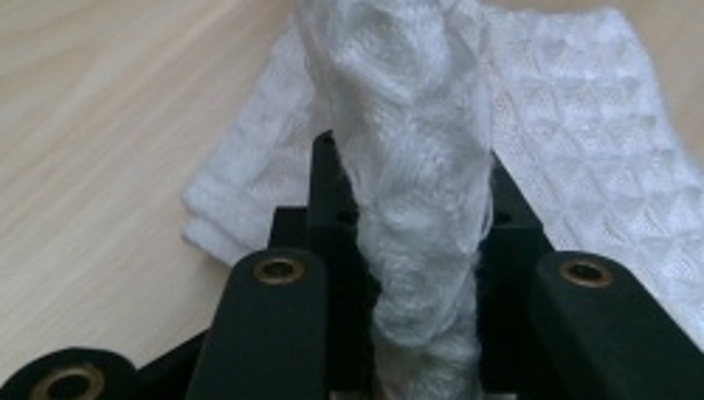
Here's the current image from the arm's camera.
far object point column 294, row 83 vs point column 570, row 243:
point column 294, row 83
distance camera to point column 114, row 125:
15.4 cm
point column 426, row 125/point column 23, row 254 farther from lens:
point column 23, row 254
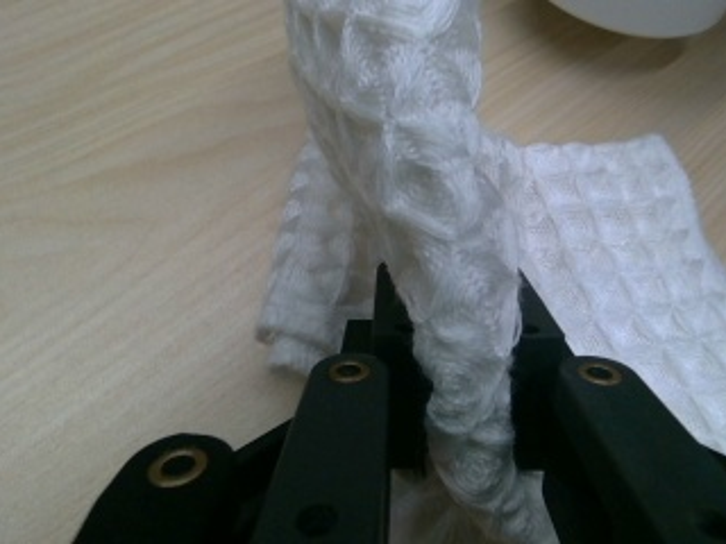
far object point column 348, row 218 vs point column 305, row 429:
point column 348, row 218
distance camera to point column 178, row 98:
15.9 cm
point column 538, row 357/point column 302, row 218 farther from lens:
point column 302, row 218
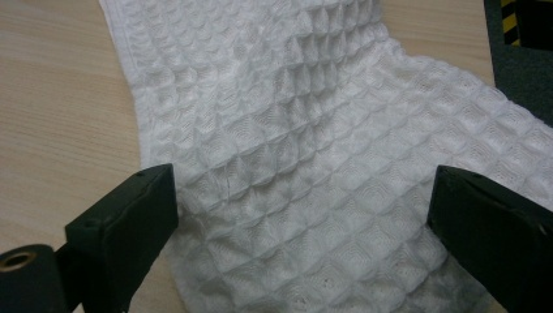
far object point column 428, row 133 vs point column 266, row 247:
point column 428, row 133
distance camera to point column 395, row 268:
8.9 cm
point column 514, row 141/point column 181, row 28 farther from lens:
point column 181, row 28
